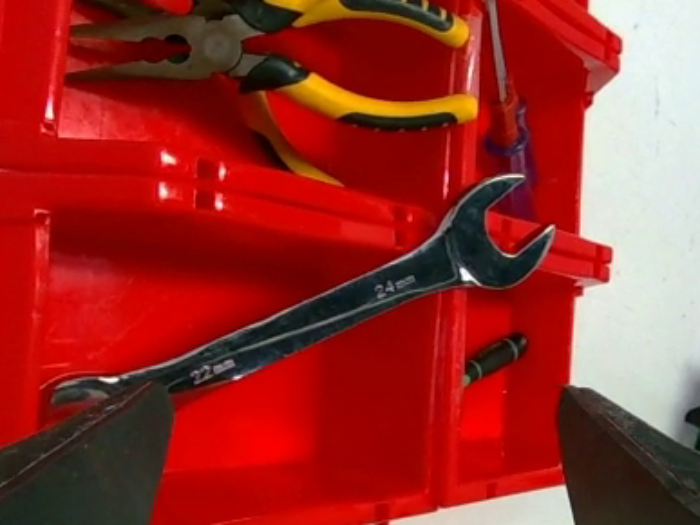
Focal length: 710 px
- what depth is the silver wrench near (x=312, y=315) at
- Its depth is about 11.0 inches.
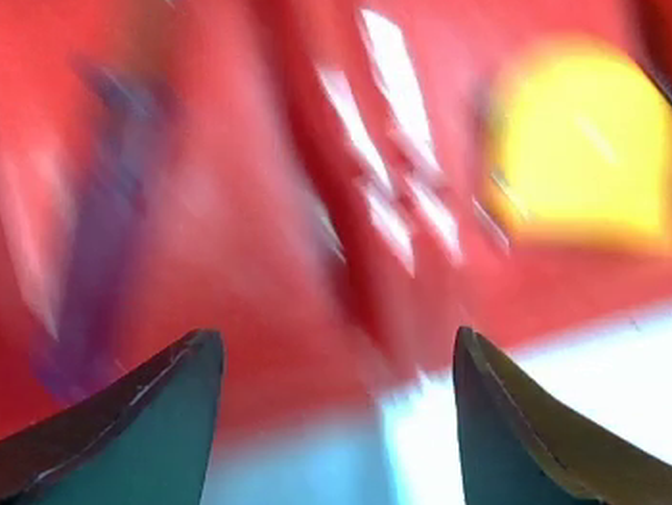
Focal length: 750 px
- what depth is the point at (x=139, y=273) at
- Its depth is about 9.3 inches.
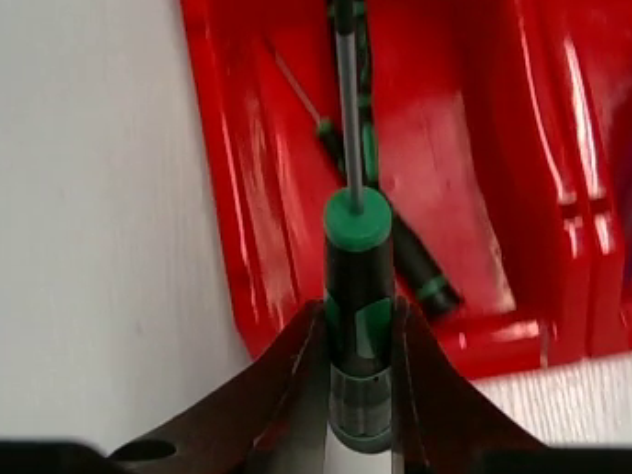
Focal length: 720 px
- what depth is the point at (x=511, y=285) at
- Its depth is about 11.8 inches.
